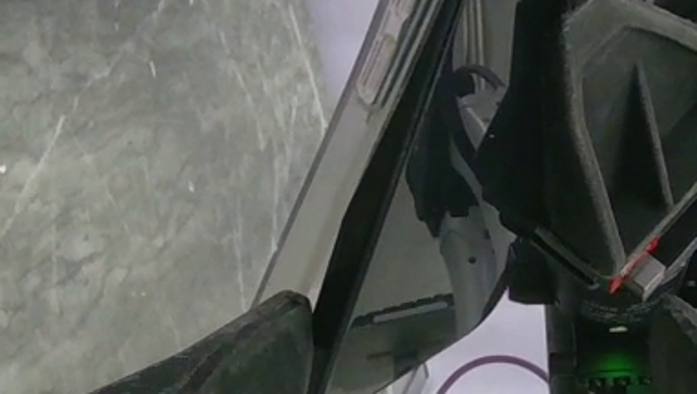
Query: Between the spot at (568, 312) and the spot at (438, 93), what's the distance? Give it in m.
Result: 0.202 m
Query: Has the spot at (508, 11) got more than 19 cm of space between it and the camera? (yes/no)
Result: no
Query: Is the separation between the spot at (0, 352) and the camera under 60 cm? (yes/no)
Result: yes
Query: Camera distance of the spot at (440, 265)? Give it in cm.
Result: 17.5 cm
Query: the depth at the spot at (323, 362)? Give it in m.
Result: 0.156 m
